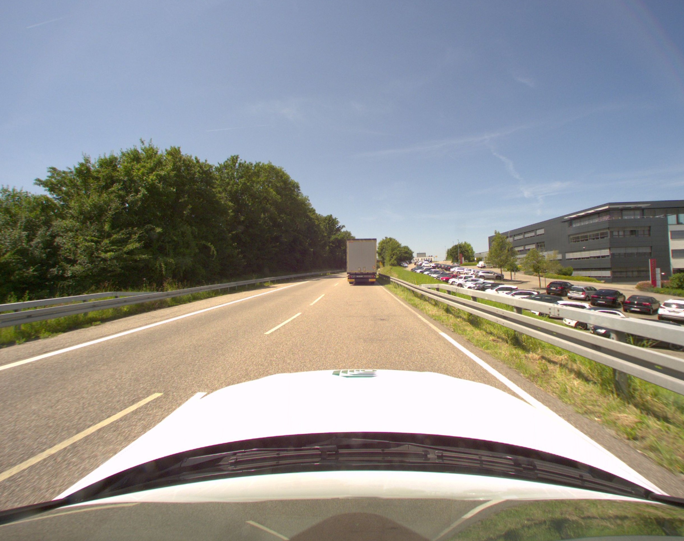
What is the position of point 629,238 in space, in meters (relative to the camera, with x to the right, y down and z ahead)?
(49.36, -5.43, 45.15)

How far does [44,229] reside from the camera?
560 inches

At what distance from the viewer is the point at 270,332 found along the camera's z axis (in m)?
6.61

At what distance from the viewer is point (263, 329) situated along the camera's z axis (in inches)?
273

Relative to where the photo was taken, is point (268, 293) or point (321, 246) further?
point (321, 246)

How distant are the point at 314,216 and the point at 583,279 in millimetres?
56450

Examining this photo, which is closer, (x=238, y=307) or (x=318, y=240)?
(x=238, y=307)

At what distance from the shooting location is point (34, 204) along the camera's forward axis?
1584 cm

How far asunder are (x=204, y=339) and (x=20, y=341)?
5104 millimetres

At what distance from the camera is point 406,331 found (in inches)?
255

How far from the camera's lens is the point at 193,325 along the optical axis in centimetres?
787

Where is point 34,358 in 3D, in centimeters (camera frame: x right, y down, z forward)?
(-559, 158, 518)

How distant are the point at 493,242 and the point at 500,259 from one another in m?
3.06

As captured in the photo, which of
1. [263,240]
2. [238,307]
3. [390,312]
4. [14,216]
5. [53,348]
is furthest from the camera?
[263,240]

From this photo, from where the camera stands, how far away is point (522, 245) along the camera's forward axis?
75.5 meters

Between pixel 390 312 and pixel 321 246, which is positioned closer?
pixel 390 312

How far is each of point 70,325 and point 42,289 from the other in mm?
8327

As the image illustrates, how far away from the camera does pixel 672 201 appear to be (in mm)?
47479

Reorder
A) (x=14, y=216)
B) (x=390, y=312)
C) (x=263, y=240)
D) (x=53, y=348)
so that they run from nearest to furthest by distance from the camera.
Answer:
1. (x=53, y=348)
2. (x=390, y=312)
3. (x=14, y=216)
4. (x=263, y=240)

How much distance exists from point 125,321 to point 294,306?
5522 mm

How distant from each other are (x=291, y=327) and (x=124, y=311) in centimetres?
828

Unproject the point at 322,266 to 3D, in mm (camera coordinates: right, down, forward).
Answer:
(-5197, -1058, 73740)

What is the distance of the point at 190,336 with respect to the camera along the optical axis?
638 cm
